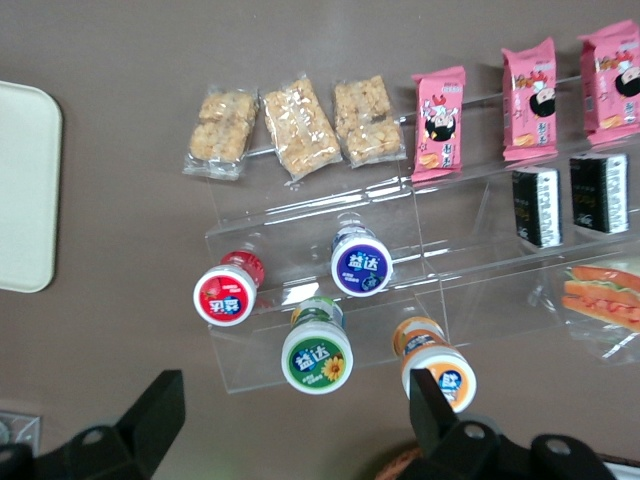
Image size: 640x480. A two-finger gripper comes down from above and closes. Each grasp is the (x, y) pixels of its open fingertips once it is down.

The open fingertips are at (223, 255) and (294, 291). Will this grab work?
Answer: No

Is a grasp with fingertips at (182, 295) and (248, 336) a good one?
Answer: No

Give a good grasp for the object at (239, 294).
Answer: [[218, 247], [227, 329]]

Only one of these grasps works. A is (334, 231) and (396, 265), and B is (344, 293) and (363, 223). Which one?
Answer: A

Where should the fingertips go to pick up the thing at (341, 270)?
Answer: [[320, 257], [396, 269]]

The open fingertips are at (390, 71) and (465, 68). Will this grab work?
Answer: No

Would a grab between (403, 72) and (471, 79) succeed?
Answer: No

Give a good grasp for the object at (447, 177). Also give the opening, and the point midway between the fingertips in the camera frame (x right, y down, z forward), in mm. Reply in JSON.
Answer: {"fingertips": [[395, 132], [468, 125]], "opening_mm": 86, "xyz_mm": [126, -131, 452]}

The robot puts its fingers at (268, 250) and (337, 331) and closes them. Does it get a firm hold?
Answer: No

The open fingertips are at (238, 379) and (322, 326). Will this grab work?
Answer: No

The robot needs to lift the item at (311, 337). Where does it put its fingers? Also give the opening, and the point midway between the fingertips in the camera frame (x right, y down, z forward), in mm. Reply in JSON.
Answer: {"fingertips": [[272, 342], [362, 346]], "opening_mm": 76, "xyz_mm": [-6, 88, 325]}

